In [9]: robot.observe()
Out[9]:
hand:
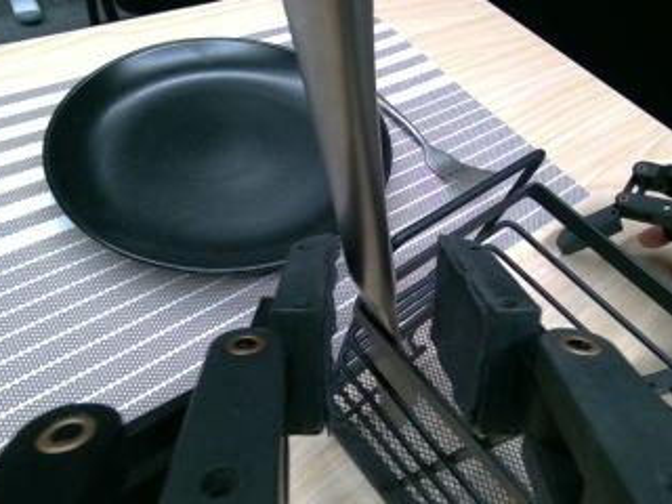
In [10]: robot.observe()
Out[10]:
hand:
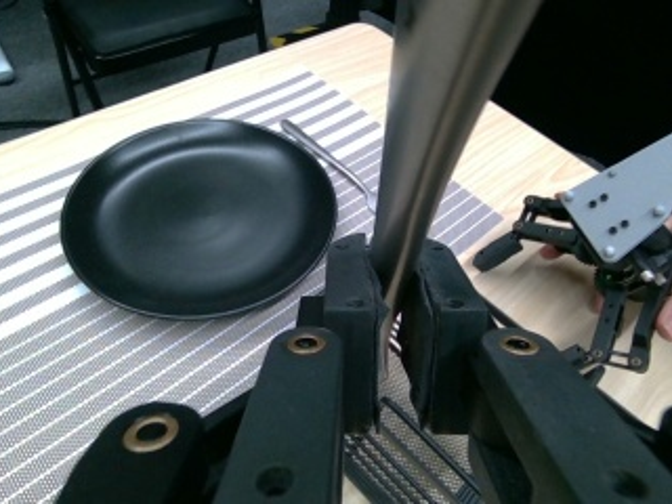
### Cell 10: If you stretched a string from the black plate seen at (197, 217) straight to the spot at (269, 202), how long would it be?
approx. 6.0 cm

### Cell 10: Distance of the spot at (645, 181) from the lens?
approx. 25.5 cm

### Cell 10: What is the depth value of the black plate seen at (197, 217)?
approx. 38.1 cm

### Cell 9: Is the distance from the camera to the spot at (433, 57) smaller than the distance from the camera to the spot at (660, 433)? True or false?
false

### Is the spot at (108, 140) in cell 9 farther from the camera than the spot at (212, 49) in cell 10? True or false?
false

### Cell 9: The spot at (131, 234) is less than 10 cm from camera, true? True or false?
false

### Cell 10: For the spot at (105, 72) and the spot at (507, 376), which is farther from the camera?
the spot at (105, 72)

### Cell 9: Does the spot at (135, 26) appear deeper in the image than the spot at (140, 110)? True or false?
true

